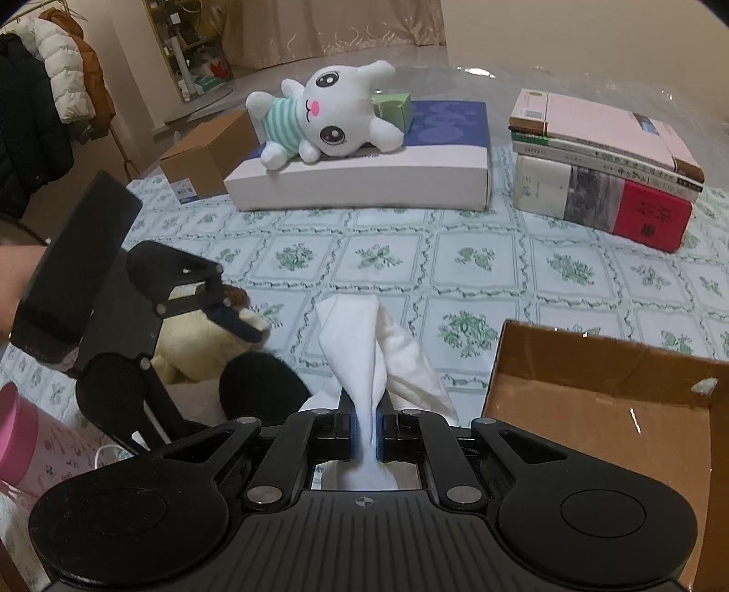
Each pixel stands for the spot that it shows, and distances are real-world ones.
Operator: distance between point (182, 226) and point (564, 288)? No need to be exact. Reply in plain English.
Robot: Measured point to point, point (182, 226) and point (564, 288) are 21 in apart.
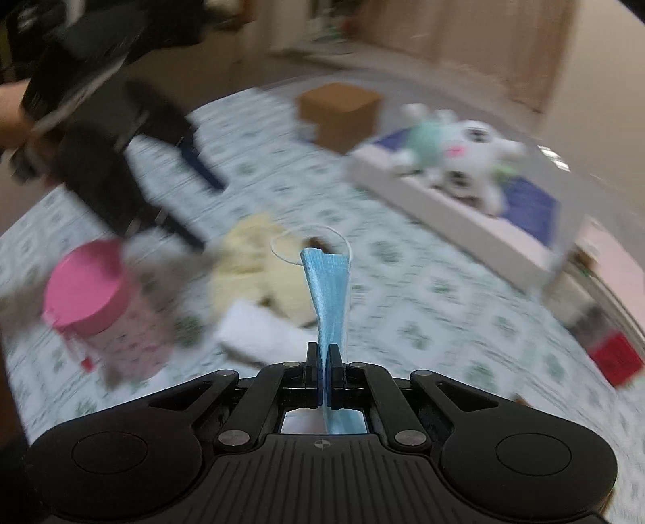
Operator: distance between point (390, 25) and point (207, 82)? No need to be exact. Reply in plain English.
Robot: Measured point to point, point (390, 25) and point (207, 82) are 49 in apart.
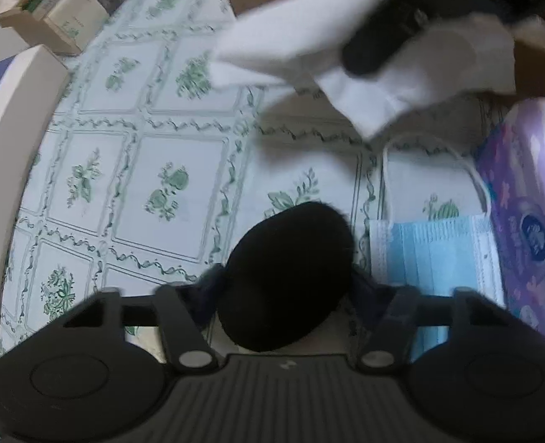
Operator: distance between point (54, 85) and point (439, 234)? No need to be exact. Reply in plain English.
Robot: Measured point to point, point (54, 85) and point (439, 234) are 14 in apart.
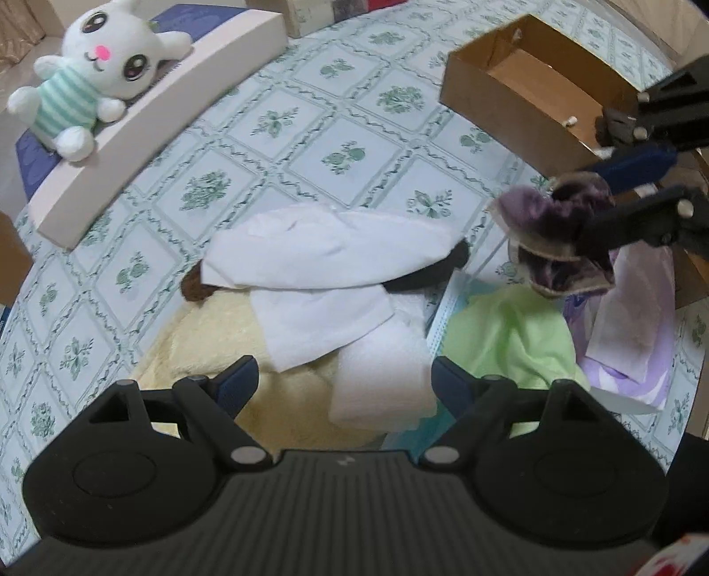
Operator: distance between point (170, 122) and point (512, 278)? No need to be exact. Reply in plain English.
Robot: Measured point to point, point (170, 122) and point (512, 278) are 14 in apart.
